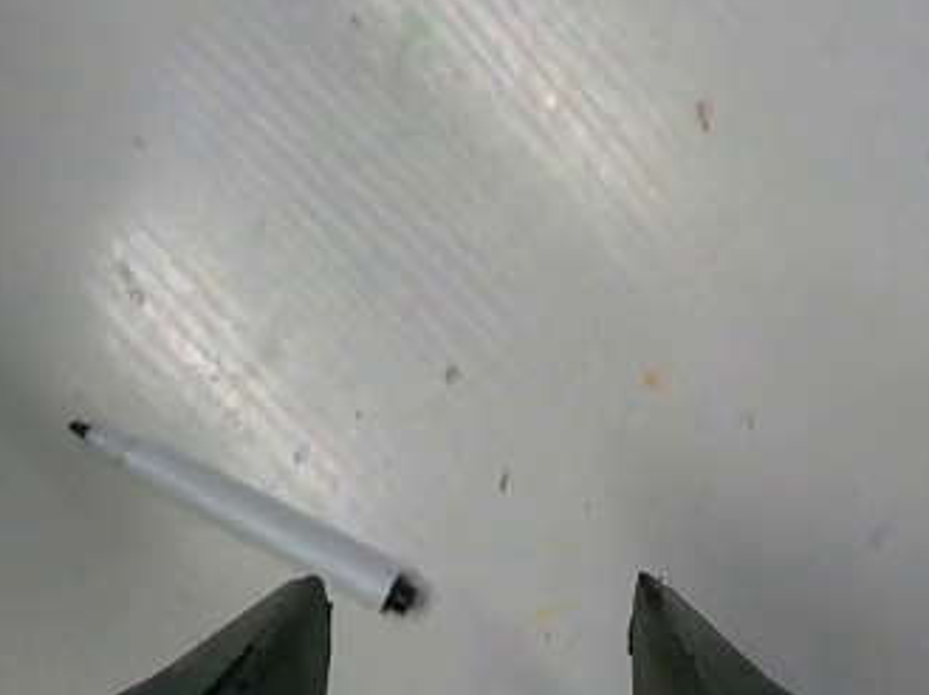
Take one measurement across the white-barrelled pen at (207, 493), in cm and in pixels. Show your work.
Physical span: about 8.9 cm
Opposite edges: (72, 424), (414, 600)
Span in pixels = sqrt((414 - 72)^2 + (600 - 424)^2) = 385 px
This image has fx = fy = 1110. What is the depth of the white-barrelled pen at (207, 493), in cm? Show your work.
Depth = focal length * physical span / span in pixels = 1110 * 8.9 / 385 = 25.7 cm
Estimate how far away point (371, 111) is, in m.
0.24
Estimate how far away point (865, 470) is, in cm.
23.3
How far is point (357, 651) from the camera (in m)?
0.25
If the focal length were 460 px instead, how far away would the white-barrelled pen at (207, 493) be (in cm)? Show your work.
Depth = focal length * physical span / span in pixels = 460 * 8.9 / 385 = 10.6 cm
